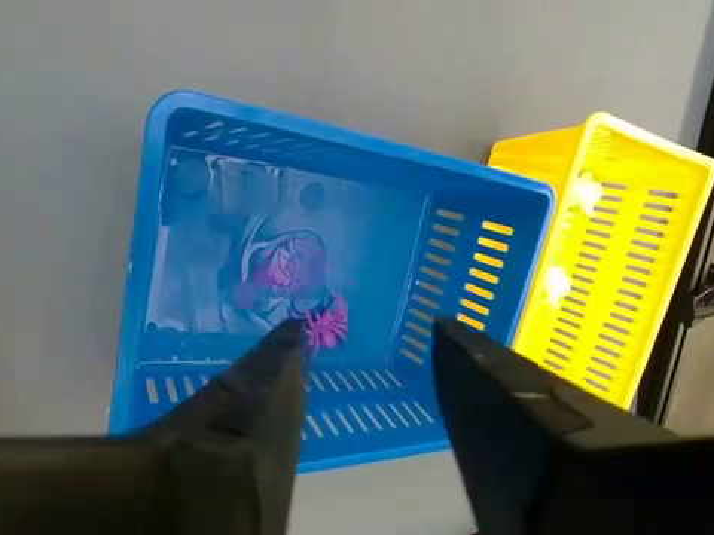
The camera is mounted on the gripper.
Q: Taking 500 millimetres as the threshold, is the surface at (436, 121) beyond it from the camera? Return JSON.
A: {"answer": false}
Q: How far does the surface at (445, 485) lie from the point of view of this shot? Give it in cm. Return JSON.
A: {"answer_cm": 30.5}
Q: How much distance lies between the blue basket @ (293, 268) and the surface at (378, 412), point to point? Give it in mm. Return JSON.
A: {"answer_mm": 71}
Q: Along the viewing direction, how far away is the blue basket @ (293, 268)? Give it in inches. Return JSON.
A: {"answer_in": 8.0}
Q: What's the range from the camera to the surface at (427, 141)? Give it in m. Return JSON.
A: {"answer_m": 0.226}
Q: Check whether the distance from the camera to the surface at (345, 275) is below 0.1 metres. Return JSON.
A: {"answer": false}
